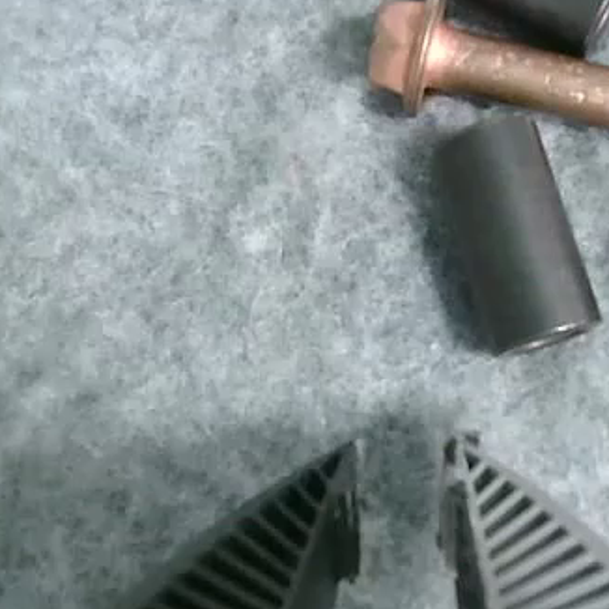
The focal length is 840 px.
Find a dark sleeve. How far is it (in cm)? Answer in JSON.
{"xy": [514, 230], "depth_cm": 12.5}
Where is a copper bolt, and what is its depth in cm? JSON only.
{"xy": [598, 86], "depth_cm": 12.9}
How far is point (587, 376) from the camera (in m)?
0.131
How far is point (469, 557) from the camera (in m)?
0.103
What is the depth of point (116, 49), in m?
0.144
